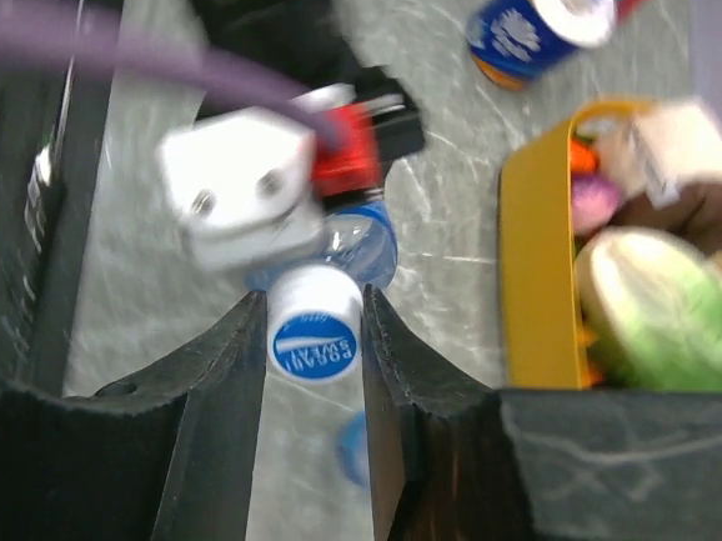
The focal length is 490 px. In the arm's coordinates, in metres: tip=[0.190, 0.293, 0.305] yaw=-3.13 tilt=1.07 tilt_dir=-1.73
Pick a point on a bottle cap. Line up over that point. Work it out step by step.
Bottle cap: pixel (315, 302)
Where the gripper would land: (313, 299)
Gap right in the picture ≈ -0.002 m
Gap up in the picture ≈ -0.001 m
Picture right, in the arm's axes = (cos(yaw), sin(yaw)) = (cos(-3.13), sin(-3.13)) = (-1.000, -0.012)
Picture up, in the arm's axes = (-sin(yaw), cos(yaw)) = (0.012, -1.000)
Move = gap right × picture right + gap up × picture up = -0.002 × (-1.000, -0.012) + (-0.001) × (0.012, -1.000) = (0.002, 0.001) m
New position = tip + move = (0.190, 0.293) + (0.002, 0.001) = (0.192, 0.294) m
Distance to move = √(0.002² + 0.001²) = 0.002 m
Lined up before the move (within 0.02 m)? 0.002 < 0.02, so yes
